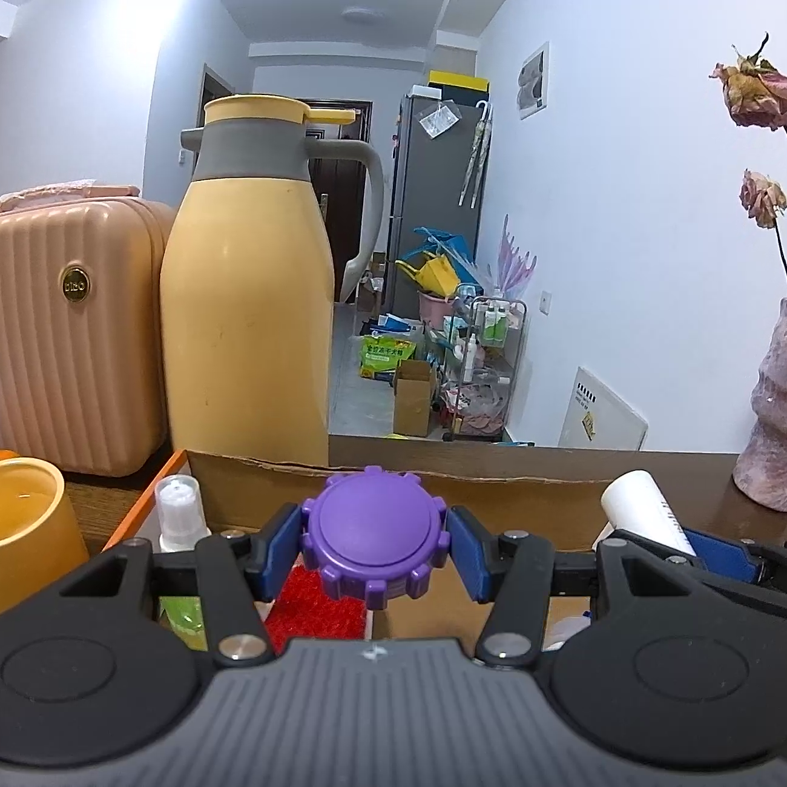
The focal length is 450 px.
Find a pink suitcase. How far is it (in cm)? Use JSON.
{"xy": [33, 310], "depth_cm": 26.8}
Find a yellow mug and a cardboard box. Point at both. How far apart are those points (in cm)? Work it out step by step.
Yellow mug: pixel (6, 525), depth ≈ 22.3 cm
Cardboard box: pixel (413, 375), depth ≈ 207.2 cm
Gap across the image ≈ 47.1 cm
Depth gap = 207.2 - 22.3 = 184.9 cm
Distance = √(gap across the image² + depth gap²) = √(47.1² + 184.9²) = 190.8 cm
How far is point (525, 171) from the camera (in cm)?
187.3
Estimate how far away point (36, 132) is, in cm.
180.2
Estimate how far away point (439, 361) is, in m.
2.317
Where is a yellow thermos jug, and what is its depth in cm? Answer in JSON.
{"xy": [249, 272], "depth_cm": 28.7}
